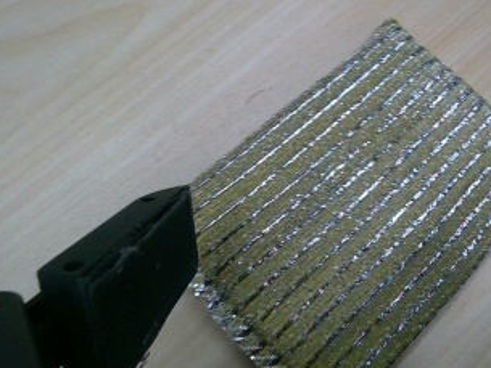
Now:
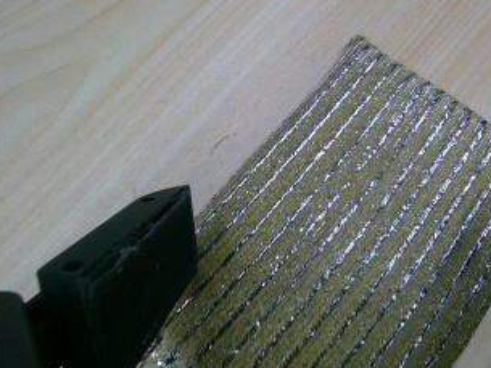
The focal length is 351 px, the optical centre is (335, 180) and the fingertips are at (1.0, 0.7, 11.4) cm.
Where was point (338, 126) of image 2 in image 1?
[365, 92]
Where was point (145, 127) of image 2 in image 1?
[191, 71]
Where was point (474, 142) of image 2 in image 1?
[483, 124]
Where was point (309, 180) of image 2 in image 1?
[335, 134]
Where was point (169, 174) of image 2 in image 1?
[208, 115]
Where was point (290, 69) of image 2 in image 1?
[327, 40]
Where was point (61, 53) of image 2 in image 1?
out of view
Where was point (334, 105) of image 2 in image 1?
[363, 73]
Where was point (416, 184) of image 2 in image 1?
[427, 152]
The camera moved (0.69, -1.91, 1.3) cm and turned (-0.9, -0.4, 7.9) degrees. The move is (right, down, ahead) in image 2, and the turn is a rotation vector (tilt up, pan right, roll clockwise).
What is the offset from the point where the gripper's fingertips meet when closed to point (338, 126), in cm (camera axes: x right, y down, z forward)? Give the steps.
In image 1: (365, 92)
Lens distortion: small
With the camera's turn undone = (365, 92) rotated by (0.9, 0.4, -7.9) degrees = (355, 83)
Shift in y = 83 - 126 = -43 px
Pixels from centre = 83 - 180 = -97 px
Depth = (focal length · move down - pixels from centre · move ahead) / shift = (351 · (-1.91) - (-97) · 1.3) / (-43) = (-670.41 - (-126.1)) / (-43) = -544.31 / (-43) = 12.7 cm
Right of the camera = (x - centre x) · depth / focal length = (338 - 335) · 12.7 / 351 = 0.1 cm
Down from the camera = (y - centre y) · depth / focal length = (126 - 180) · 12.7 / 351 = -2.0 cm
Offset = (right, down, depth) - fingertips = (0.1, -2.0, 12.7) - (1.0, 0.7, 11.4) = (-0.9, -2.7, 1.3) cm
Between the fingers? no
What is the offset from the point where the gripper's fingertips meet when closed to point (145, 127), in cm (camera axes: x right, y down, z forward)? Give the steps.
In image 1: (191, 71)
Lens distortion: small
With the camera's turn undone = (191, 71) rotated by (0.9, 0.4, -7.9) degrees = (179, 86)
Shift in y = 86 - 127 = -41 px
Pixels from centre = 86 - 180 = -94 px
Depth = (focal length · move down - pixels from centre · move ahead) / shift = (351 · (-1.91) - (-94) · 1.3) / (-41) = (-670.41 - (-122.2)) / (-41) = -548.21 / (-41) = 13.4 cm
Right of the camera = (x - centre x) · depth / focal length = (145 - 335) · 13.4 / 351 = -7.3 cm
Down from the camera = (y - centre y) · depth / focal length = (127 - 180) · 13.4 / 351 = -2.0 cm
Offset = (right, down, depth) - fingertips = (-7.3, -2.0, 13.4) - (1.0, 0.7, 11.4) = (-8.3, -2.7, 2.0) cm
Between the fingers? no
